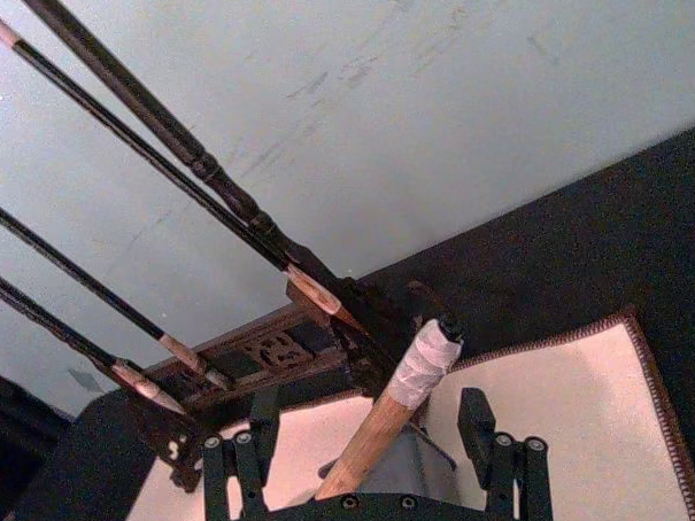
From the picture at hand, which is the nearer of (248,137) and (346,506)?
(346,506)

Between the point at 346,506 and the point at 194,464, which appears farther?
the point at 194,464

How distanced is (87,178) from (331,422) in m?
0.362

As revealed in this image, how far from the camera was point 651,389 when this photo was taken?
21.2 cm

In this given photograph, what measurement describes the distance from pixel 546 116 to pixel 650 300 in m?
0.157

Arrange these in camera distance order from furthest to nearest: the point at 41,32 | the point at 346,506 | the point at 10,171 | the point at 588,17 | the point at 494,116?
the point at 10,171 → the point at 41,32 → the point at 494,116 → the point at 588,17 → the point at 346,506

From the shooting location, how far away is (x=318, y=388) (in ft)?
1.292

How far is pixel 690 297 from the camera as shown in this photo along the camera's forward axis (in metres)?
0.231

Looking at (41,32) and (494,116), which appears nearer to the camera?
(494,116)

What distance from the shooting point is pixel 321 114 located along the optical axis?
0.371m

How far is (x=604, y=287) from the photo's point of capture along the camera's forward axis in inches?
10.63

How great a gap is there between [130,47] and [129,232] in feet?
0.738

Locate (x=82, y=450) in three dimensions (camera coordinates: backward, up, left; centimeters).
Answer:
(-72.3, -30.6, 42.6)

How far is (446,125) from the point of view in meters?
0.354

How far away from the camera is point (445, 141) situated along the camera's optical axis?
1.191 feet

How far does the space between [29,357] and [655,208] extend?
96.9 cm

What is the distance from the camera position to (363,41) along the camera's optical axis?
12.80 inches

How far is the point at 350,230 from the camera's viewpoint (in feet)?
1.468

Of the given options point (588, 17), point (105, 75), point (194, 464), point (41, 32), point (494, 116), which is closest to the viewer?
point (105, 75)

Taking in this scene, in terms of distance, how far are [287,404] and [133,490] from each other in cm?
24.4

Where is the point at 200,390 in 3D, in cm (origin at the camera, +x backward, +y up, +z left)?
(-39.1, -11.3, 12.7)

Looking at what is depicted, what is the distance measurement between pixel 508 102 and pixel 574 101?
46 mm

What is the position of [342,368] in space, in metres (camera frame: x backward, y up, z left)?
(-0.387, -0.093, 0.004)
